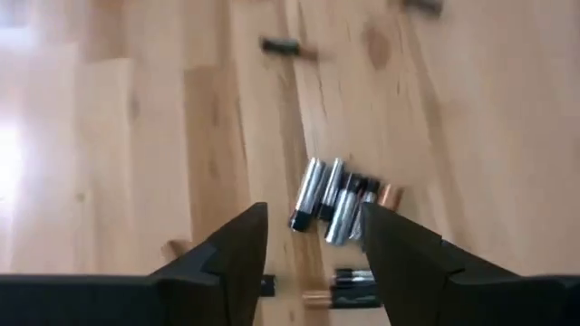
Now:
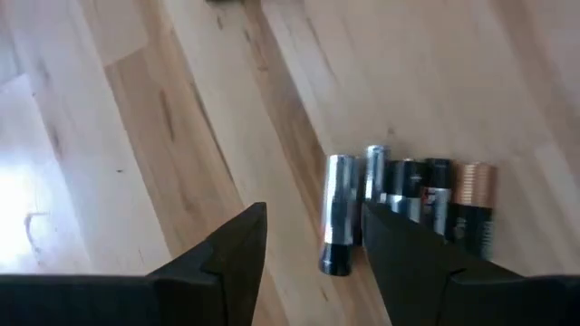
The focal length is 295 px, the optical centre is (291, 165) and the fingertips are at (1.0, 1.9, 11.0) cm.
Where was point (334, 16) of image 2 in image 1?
[334, 79]
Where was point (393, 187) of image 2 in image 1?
[344, 185]
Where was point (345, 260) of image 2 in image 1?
[305, 223]
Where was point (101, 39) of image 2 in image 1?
[186, 51]
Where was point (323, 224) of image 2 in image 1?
[296, 199]
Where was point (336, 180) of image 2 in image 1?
[311, 175]
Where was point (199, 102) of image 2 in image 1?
[239, 112]
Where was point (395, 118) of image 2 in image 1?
[354, 146]
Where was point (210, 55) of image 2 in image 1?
[254, 83]
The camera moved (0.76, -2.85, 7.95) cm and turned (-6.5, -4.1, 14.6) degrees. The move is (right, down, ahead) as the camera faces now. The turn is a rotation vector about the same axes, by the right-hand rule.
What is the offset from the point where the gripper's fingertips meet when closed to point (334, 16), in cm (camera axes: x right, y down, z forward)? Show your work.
Match in image 1: (334, 79)
Lens distortion: small, but the point shifts too little to triangulate reliably
Depth by eye ~ 13.4 cm
Right of the camera = (x - centre x) * depth / focal length = (334 - 291) * 13.4 / 295 = 2.0 cm
Down from the camera = (y - centre y) * depth / focal length = (16 - 165) * 13.4 / 295 = -6.8 cm
From the fingertips = (right, down, depth) - fingertips = (2.0, -6.8, 13.4) - (1.0, 1.9, 11.0) = (1.0, -8.7, 2.4) cm
Between the fingers? no
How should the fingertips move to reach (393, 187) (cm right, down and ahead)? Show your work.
Match in image 1: (344, 185)
Lens distortion: small
Corrected for the turn = (344, 185) rotated by (6.5, 4.1, -14.6) degrees = (365, 135)
Disparity in y = 135 - 187 = -52 px
Pixels from centre = 135 - 165 = -30 px
Depth = (focal length * move down - pixels from centre * move ahead) / disparity = (295 * (-2.85) - (-30) * 7.95) / (-52) = (-840.75 - (-238.5)) / (-52) = -602.25 / (-52) = 11.6 cm
Right of the camera = (x - centre x) * depth / focal length = (393 - 291) * 11.6 / 295 = 4.0 cm
Down from the camera = (y - centre y) * depth / focal length = (187 - 165) * 11.6 / 295 = 0.9 cm
From the fingertips = (right, down, depth) - fingertips = (4.0, 0.9, 11.6) - (1.0, 1.9, 11.0) = (3.0, -1.0, 0.6) cm
Between the fingers? maybe
